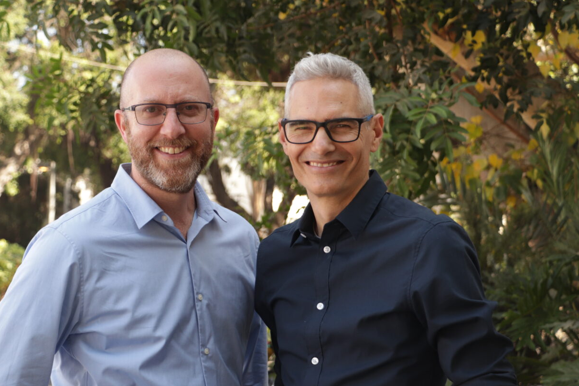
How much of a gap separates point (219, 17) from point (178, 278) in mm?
2442

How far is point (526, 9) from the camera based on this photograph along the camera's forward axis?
13.1 feet

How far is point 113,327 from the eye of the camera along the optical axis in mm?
2109

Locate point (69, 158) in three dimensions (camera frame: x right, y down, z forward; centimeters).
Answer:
(-586, -91, 2000)

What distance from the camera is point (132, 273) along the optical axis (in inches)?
86.1

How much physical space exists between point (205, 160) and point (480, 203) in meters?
2.67

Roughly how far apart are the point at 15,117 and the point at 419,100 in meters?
19.8

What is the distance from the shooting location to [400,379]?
6.45 feet

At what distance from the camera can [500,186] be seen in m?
5.36

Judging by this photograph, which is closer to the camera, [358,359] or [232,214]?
[358,359]

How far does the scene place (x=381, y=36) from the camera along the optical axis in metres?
4.40

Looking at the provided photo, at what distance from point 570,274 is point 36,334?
3067 mm

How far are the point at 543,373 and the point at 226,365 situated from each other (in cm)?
238

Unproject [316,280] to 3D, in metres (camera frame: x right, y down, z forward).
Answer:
(0.08, 0.25, 2.13)

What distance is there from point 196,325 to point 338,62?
0.88 meters

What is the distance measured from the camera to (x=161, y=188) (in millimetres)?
2322

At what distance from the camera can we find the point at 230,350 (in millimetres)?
2359

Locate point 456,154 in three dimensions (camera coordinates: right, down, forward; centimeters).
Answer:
(121, -28, 554)

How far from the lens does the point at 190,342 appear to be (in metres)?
2.22

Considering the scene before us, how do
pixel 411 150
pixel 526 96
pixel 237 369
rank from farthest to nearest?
1. pixel 526 96
2. pixel 411 150
3. pixel 237 369

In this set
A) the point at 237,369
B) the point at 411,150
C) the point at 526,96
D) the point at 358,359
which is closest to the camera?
the point at 358,359

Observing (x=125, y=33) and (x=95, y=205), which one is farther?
(x=125, y=33)

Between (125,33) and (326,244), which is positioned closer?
(326,244)
